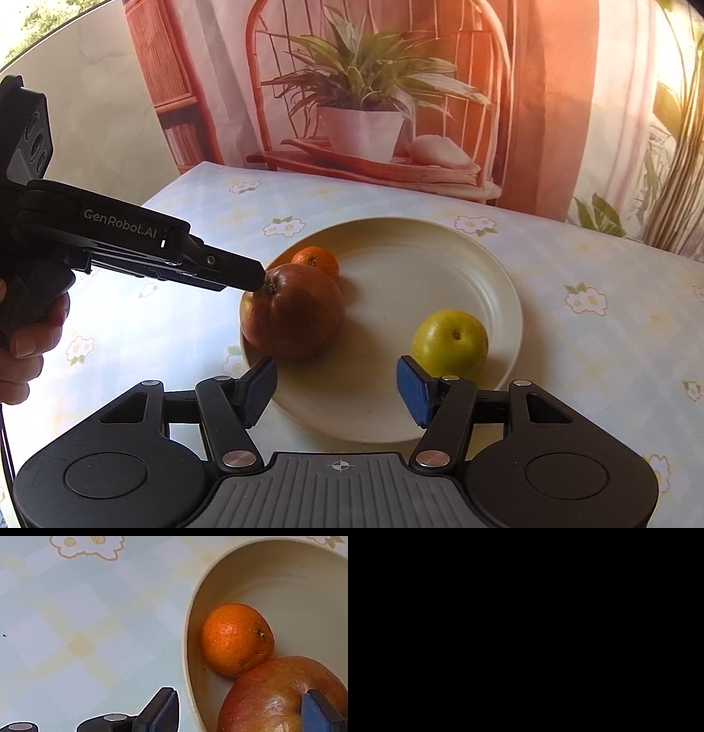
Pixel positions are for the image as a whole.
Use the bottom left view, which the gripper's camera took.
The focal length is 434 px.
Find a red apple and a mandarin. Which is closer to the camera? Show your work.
Red apple: at (269, 725), depth ≈ 16.7 cm
Mandarin: at (237, 639), depth ≈ 21.1 cm
Comparison: 16.7 < 21.1
Closer to the camera: red apple
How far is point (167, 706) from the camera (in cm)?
12.5
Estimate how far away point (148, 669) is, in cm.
21.6
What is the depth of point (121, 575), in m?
0.240
